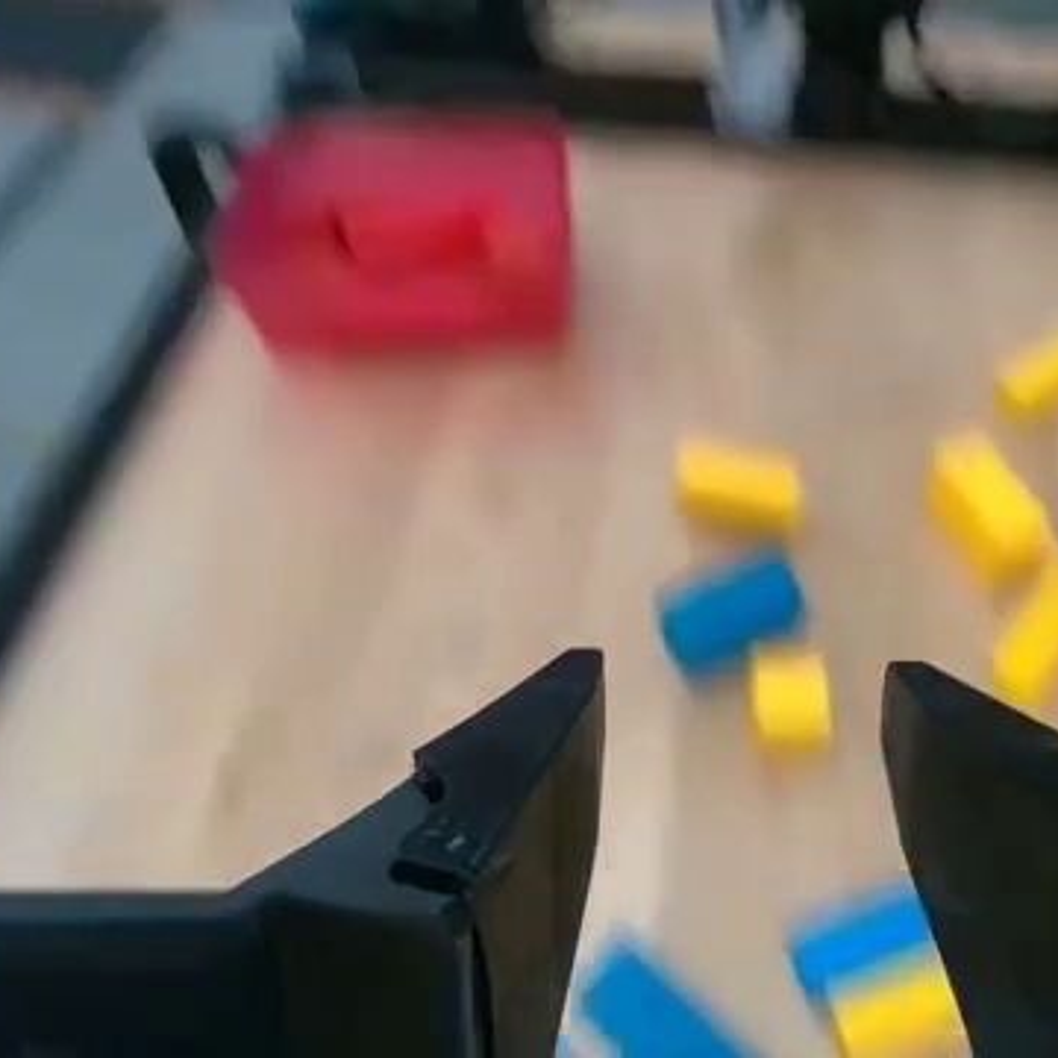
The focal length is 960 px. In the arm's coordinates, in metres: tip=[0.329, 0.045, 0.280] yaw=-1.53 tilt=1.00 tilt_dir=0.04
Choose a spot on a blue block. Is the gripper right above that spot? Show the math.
Blue block: at (739, 606)
Where the gripper would land: below the picture
Gap right in the picture: about 0.020 m
Gap up in the picture: about 0.179 m
Picture right, in the arm's axes = (cos(yaw), sin(yaw)) = (cos(-1.53), sin(-1.53)) = (0.041, -0.999)
Picture up, in the arm's axes = (-sin(yaw), cos(yaw)) = (0.999, 0.041)
Move = gap right * picture right + gap up * picture up = 0.020 * (0.041, -0.999) + 0.179 * (0.999, 0.041) = (0.180, -0.013) m
Target = tip + move = (0.329, 0.045) + (0.180, -0.013) = (0.509, 0.032) m
Distance to move = sqrt(0.180^2 + (-0.013)^2) = 0.180 m
Lined up (within 0.02 m)? 0.180 >= 0.02, so no
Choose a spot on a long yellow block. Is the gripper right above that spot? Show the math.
Long yellow block: at (988, 509)
Where the gripper would land: below the picture
Gap right in the picture: about 0.141 m
Gap up in the picture: about 0.233 m
Picture right, in the arm's axes = (cos(yaw), sin(yaw)) = (cos(-1.53), sin(-1.53)) = (0.041, -0.999)
Picture up, in the arm's axes = (-sin(yaw), cos(yaw)) = (0.999, 0.041)
Move = gap right * picture right + gap up * picture up = 0.141 * (0.041, -0.999) + 0.233 * (0.999, 0.041) = (0.239, -0.131) m
Target = tip + move = (0.329, 0.045) + (0.239, -0.131) = (0.568, -0.086) m
Distance to move = sqrt(0.239^2 + (-0.131)^2) = 0.273 m
Lined up (within 0.02 m)? 0.273 >= 0.02, so no
